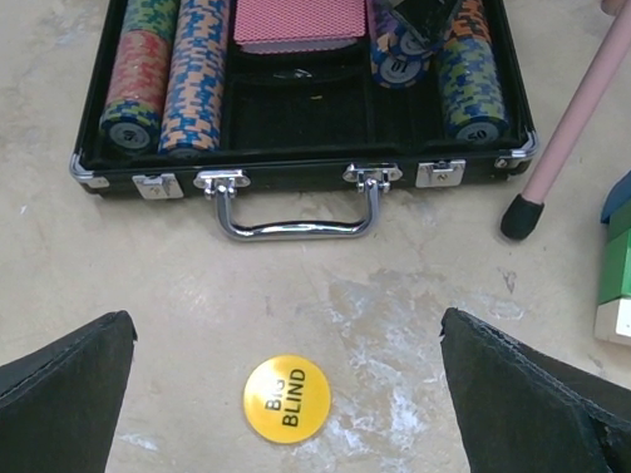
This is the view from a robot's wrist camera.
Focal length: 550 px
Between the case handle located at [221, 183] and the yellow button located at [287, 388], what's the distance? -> My estimate is 5.2 inches.
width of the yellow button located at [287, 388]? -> Probably around 1.9 inches.
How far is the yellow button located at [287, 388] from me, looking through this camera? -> Roughly 12.3 inches from the viewpoint.
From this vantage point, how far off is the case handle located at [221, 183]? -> That's 13.5 inches.
